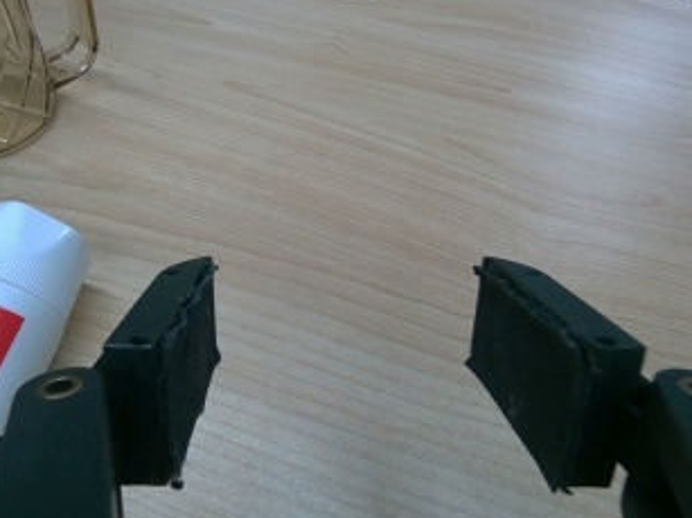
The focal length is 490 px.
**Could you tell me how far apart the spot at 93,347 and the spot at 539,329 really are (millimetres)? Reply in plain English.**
Roughly 133 millimeters.

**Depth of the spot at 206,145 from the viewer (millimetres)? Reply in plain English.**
Depth: 218 millimeters.

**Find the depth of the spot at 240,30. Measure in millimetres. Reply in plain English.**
Its depth is about 284 millimeters.

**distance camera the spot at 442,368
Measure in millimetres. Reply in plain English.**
Roughly 164 millimeters.

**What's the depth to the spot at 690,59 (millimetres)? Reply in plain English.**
318 millimeters from the camera.

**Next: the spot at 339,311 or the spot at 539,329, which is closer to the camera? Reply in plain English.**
Going with the spot at 539,329.

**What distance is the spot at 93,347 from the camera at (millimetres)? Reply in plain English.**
I'd estimate 151 millimeters.

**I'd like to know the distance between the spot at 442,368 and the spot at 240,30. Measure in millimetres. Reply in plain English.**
Around 229 millimeters.

